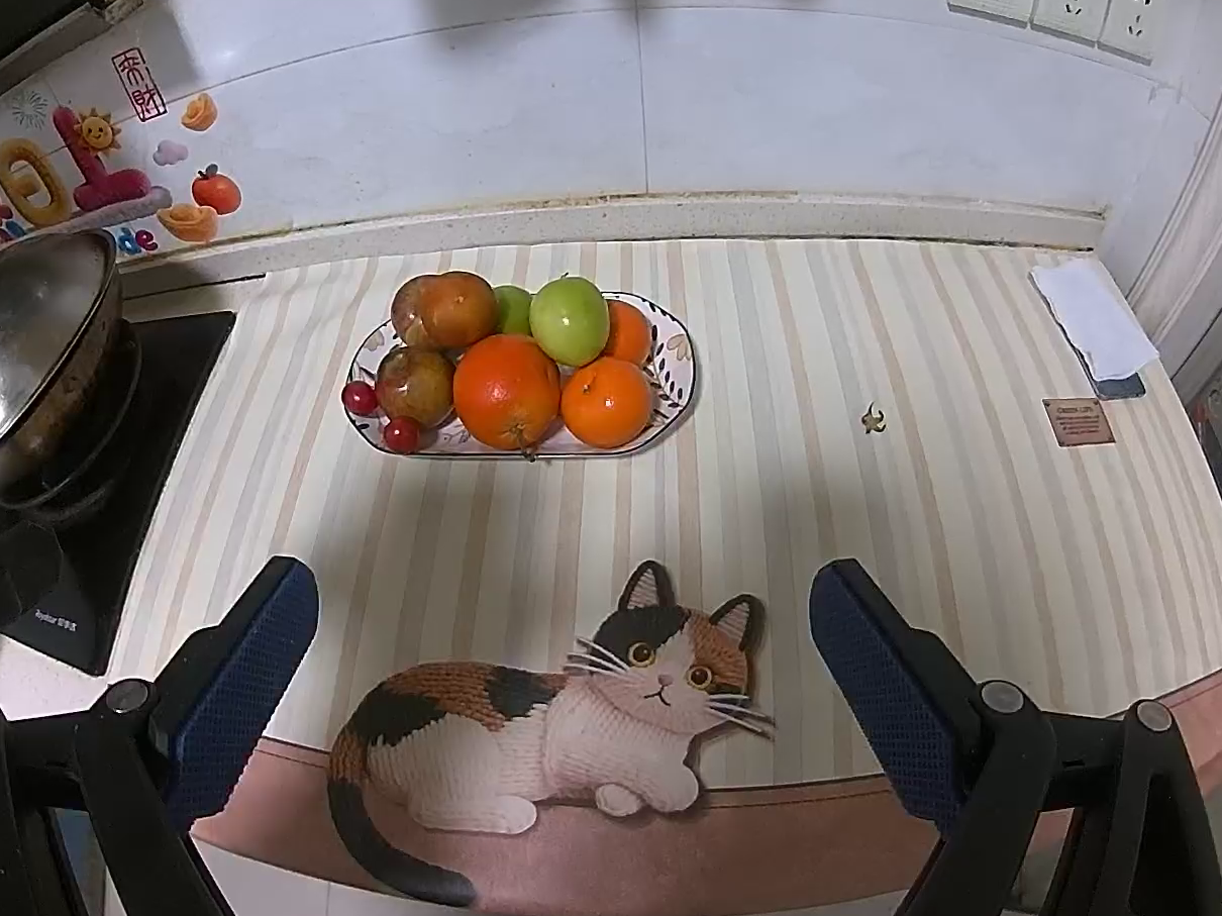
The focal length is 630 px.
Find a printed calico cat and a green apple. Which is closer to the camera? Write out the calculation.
Printed calico cat: at (462, 743), depth ≈ 33.9 cm
Green apple: at (568, 310), depth ≈ 41.2 cm
Depths: 33.9 < 41.2
Closer: printed calico cat
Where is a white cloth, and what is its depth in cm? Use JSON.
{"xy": [1079, 292], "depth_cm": 46.7}
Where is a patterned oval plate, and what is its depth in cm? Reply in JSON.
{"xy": [669, 365], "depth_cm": 47.9}
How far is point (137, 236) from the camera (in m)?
0.620
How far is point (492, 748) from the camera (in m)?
0.335
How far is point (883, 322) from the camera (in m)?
0.501
